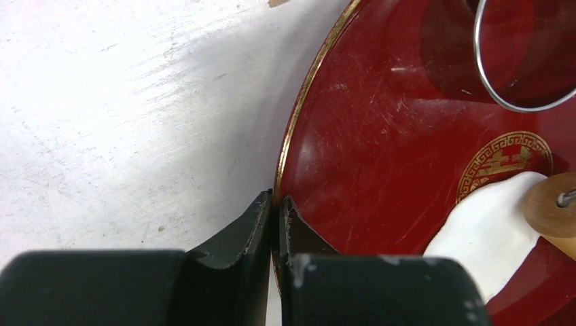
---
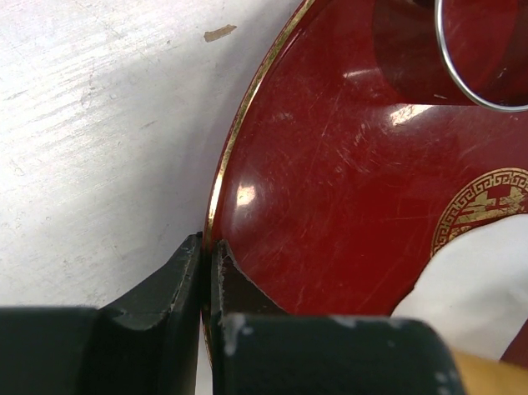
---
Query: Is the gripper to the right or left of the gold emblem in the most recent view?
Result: left
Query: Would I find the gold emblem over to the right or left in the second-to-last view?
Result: right
